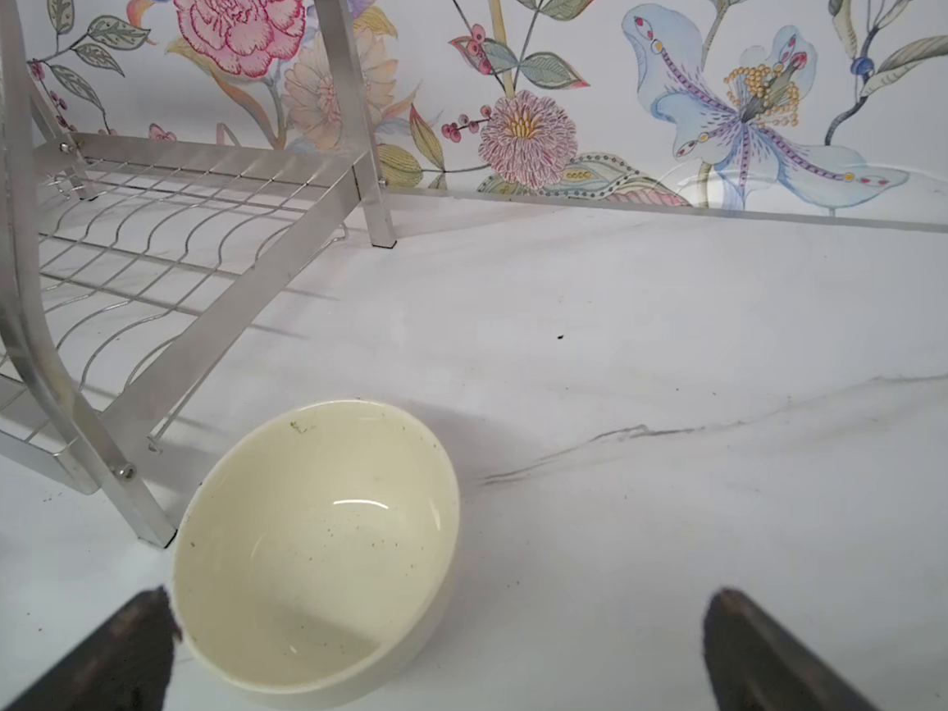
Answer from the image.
how far do I still have to push forward to be even with the cream bowl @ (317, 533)
Roughly is fine.

0.13 metres

What side-to-side motion aligns the claw with the cream bowl? Roughly is fine.

0.05 metres to the left

